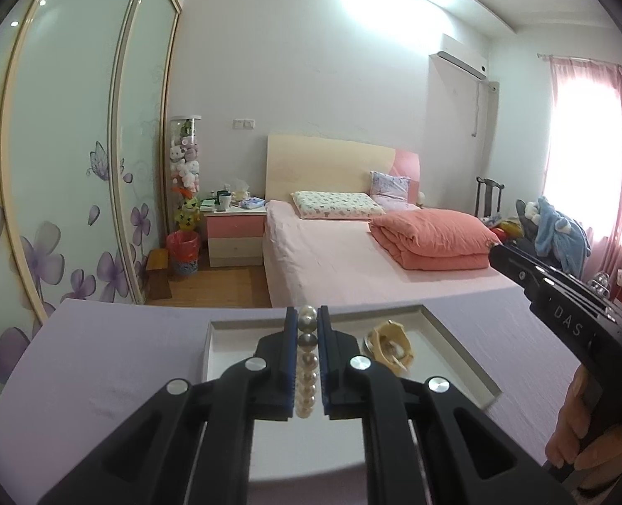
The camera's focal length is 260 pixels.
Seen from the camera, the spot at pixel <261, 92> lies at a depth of 1.8 metres.
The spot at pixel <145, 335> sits 0.3 metres from the camera.
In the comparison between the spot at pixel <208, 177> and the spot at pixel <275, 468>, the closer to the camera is the spot at pixel <275, 468>.
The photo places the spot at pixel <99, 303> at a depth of 0.3 metres.
